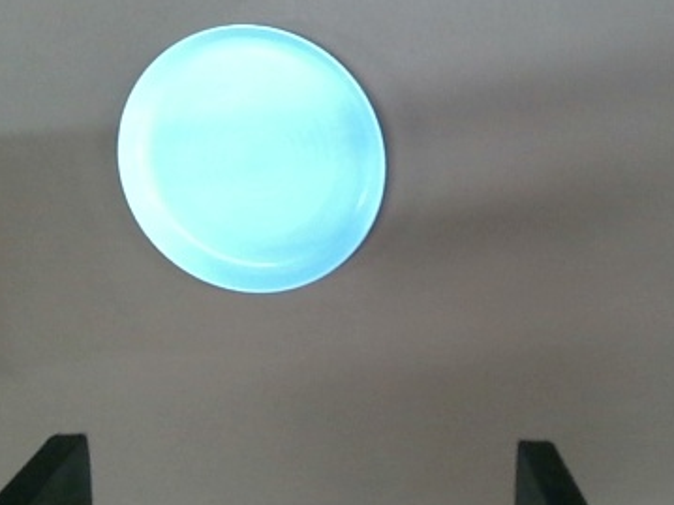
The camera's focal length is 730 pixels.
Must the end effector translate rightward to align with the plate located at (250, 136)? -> no
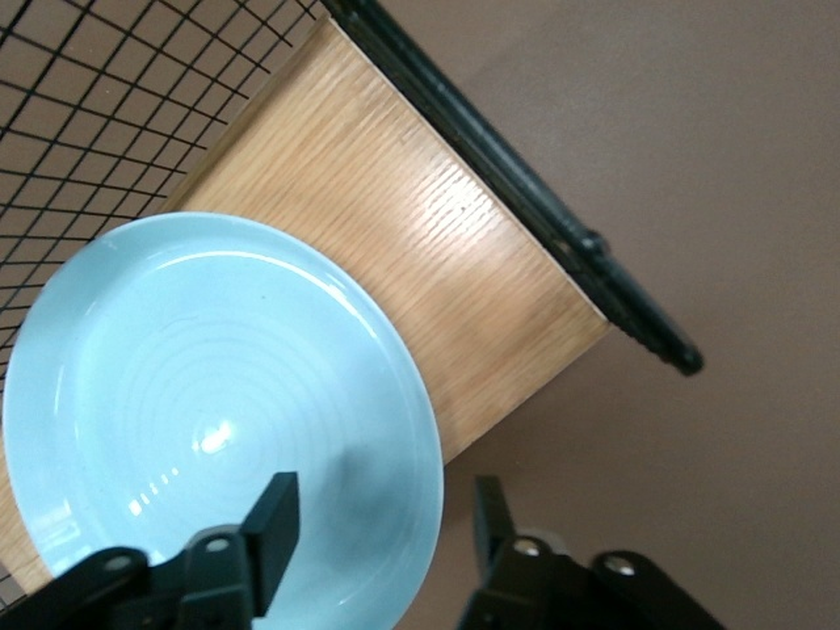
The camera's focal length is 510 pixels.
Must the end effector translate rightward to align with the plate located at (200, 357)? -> no
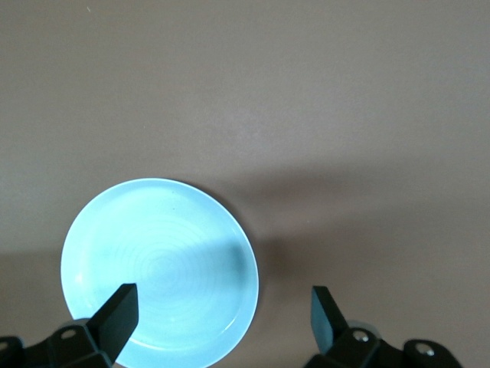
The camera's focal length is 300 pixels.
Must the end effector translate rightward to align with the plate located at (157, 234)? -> no
